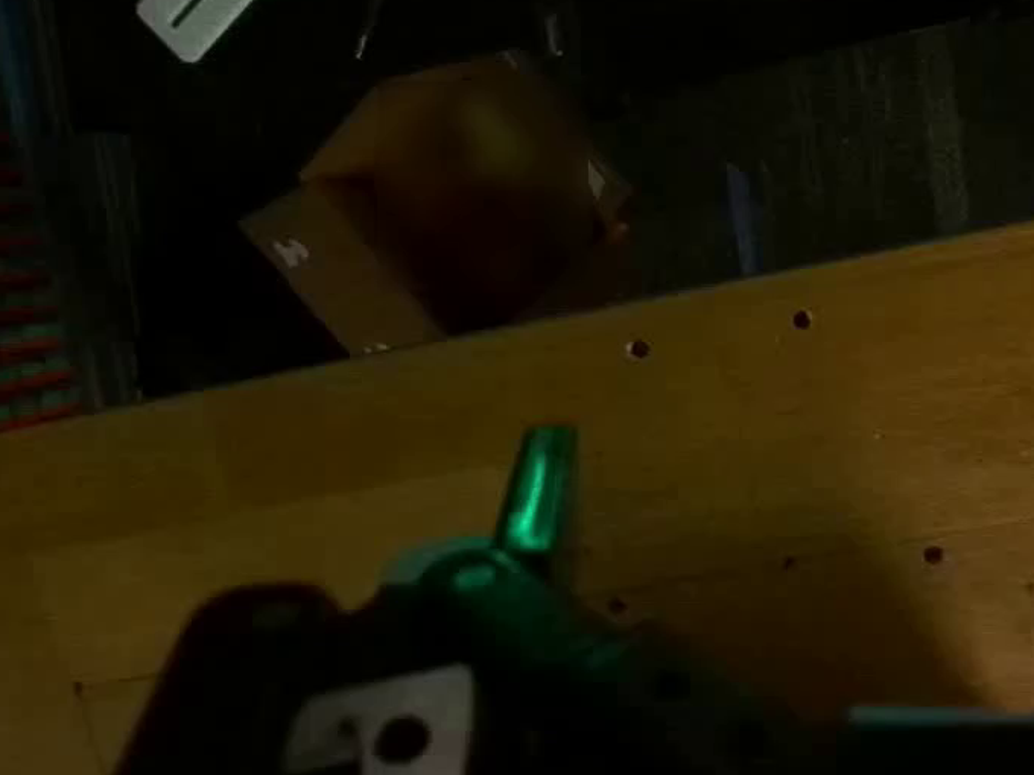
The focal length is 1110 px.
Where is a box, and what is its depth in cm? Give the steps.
Position in the image: (446, 231)
Edges: (257, 244), (607, 166)
Span in pixels = √((607 - 257)² + (244 - 166)²) = 359 px
Actual span ≈ 42.8 cm
Distance = focal length · actual span / span in pixels = 1110 · 42.8 / 359 = 132.3 cm
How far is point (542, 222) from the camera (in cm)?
137.4
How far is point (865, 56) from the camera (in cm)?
146.6
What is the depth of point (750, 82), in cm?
148.6
